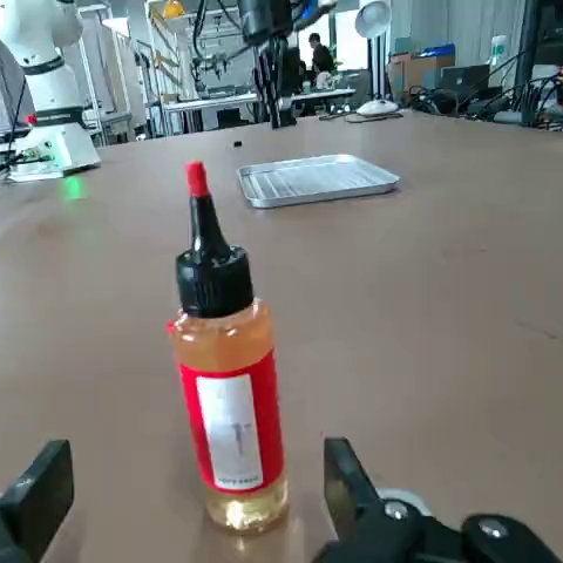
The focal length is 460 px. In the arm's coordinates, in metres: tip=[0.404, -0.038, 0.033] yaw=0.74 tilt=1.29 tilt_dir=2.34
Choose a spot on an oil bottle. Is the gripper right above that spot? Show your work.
Oil bottle: at (225, 399)
Going straight down, the gripper lands at: (201, 442)
Offset right in the image ≈ 0.011 m
Offset up in the image ≈ -0.007 m (measured parallel to the ground, though from here the point appears above the landing spot)
Image right, in the arm's axes = (cos(yaw), sin(yaw)) = (cos(0.74), sin(0.74)) = (0.738, 0.674)
Image up, in the arm's axes = (-sin(yaw), cos(yaw)) = (-0.674, 0.738)
Move = offset right * image right + offset up * image up = 0.011 * (0.738, 0.674) + (-0.007) * (-0.674, 0.738) = (0.013, 0.002) m
Goal = tip + move = (0.404, -0.038) + (0.013, 0.002) = (0.417, -0.036) m
Length of the move = sqrt(0.013^2 + 0.002^2) = 0.013 m
Lined up (within 0.02 m)? 0.013 < 0.02, so yes
